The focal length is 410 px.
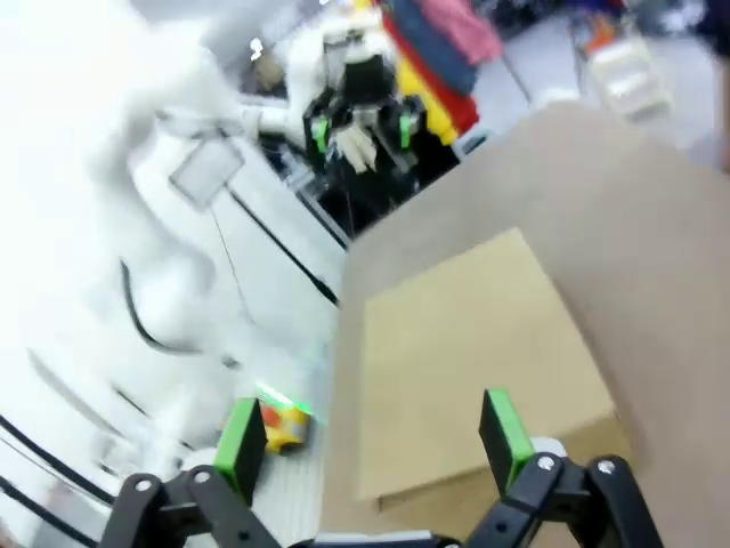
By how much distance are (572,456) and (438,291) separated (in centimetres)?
22.0

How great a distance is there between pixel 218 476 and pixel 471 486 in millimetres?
207

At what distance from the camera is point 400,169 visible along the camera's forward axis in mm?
1828

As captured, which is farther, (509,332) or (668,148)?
(668,148)

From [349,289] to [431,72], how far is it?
127.1 cm

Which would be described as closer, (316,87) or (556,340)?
(556,340)

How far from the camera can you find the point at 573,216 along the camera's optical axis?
0.477 m

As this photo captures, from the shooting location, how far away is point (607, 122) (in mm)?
558

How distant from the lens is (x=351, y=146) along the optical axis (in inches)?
70.10

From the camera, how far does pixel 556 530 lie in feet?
0.798

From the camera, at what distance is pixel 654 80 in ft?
6.000

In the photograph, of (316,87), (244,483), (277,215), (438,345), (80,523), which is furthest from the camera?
(277,215)

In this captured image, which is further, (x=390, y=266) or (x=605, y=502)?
(x=390, y=266)

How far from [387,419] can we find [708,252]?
338 mm

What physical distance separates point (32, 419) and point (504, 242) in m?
1.426

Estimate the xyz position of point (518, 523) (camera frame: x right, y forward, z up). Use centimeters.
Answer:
(3.4, 7.7, -5.3)

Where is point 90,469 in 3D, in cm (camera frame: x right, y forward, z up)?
(-94.0, 108.6, -63.6)

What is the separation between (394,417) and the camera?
0.326 meters

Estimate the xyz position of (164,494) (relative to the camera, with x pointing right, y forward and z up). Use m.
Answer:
(-0.052, 0.088, -0.054)

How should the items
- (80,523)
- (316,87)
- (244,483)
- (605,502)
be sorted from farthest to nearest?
(80,523) → (316,87) → (244,483) → (605,502)

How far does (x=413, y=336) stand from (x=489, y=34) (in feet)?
5.794

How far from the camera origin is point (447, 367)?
12.87 inches

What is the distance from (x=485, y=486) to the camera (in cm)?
24.9
